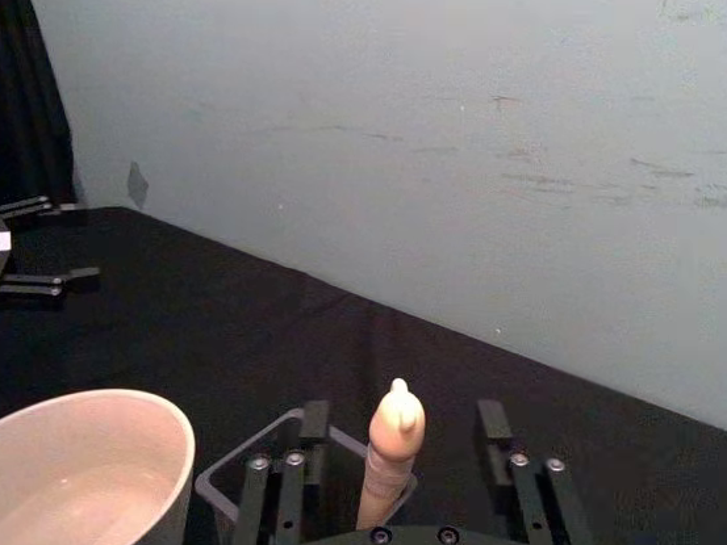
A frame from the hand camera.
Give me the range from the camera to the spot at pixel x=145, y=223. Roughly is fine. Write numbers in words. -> seventy-nine centimetres
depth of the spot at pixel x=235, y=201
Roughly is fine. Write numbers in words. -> sixty-seven centimetres
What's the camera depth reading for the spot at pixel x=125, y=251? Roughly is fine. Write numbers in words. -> seventy centimetres
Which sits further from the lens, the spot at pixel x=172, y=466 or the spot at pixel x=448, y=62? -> the spot at pixel x=448, y=62
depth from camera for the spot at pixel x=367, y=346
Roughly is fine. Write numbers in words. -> forty-seven centimetres
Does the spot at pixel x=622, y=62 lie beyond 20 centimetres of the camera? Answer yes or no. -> yes
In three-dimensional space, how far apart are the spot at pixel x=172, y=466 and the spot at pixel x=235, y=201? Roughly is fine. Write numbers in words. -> forty-three centimetres
